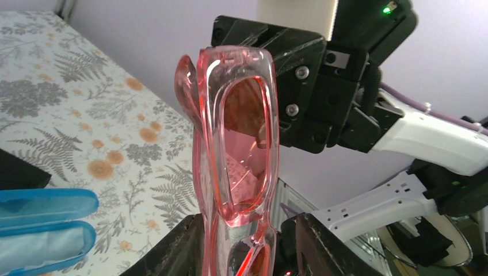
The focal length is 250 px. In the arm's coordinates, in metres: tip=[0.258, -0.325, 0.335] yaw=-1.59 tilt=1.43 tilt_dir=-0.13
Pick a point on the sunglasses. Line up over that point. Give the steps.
Sunglasses: pixel (245, 132)
Going straight down, the gripper lands at: (249, 227)
Error right in the picture ≈ -0.021 m
Error up in the picture ≈ 0.019 m
Picture right, in the arm's axes = (cos(yaw), sin(yaw)) = (cos(-1.59), sin(-1.59)) = (-0.019, -1.000)
Picture up, in the arm's axes = (-sin(yaw), cos(yaw)) = (1.000, -0.019)
Move = error right × picture right + error up × picture up = -0.021 × (-0.019, -1.000) + 0.019 × (1.000, -0.019) = (0.019, 0.021) m
Target = tip + move = (0.258, -0.325) + (0.019, 0.021) = (0.277, -0.304) m
Length of the move = √(0.019² + 0.021²) = 0.028 m
Lined up before the move (within 0.02 m)? 0.028 ≥ 0.02, so no
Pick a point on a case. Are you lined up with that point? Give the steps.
Case: pixel (46, 201)
Going straight down, the gripper lands at: (249, 227)
Error right in the picture ≈ -0.099 m
Error up in the picture ≈ 0.134 m
Picture right, in the arm's axes = (cos(yaw), sin(yaw)) = (cos(-1.59), sin(-1.59)) = (-0.019, -1.000)
Picture up, in the arm's axes = (-sin(yaw), cos(yaw)) = (1.000, -0.019)
Move = error right × picture right + error up × picture up = -0.099 × (-0.019, -1.000) + 0.134 × (1.000, -0.019) = (0.136, 0.096) m
Target = tip + move = (0.258, -0.325) + (0.136, 0.096) = (0.394, -0.229) m
Length of the move = √(0.136² + 0.096²) = 0.166 m
Lined up (within 0.02 m)? 0.166 ≥ 0.02, so no
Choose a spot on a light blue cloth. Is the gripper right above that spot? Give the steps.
Light blue cloth: pixel (31, 244)
Going straight down, the gripper lands at: (249, 227)
Error right in the picture ≈ -0.088 m
Error up in the picture ≈ 0.113 m, ignoring height (the point only appears below the landing spot because of the viewpoint)
Picture right, in the arm's axes = (cos(yaw), sin(yaw)) = (cos(-1.59), sin(-1.59)) = (-0.019, -1.000)
Picture up, in the arm's axes = (-sin(yaw), cos(yaw)) = (1.000, -0.019)
Move = error right × picture right + error up × picture up = -0.088 × (-0.019, -1.000) + 0.113 × (1.000, -0.019) = (0.115, 0.086) m
Target = tip + move = (0.258, -0.325) + (0.115, 0.086) = (0.373, -0.239) m
Length of the move = √(0.115² + 0.086²) = 0.144 m
Lined up (within 0.02 m)? 0.144 ≥ 0.02, so no
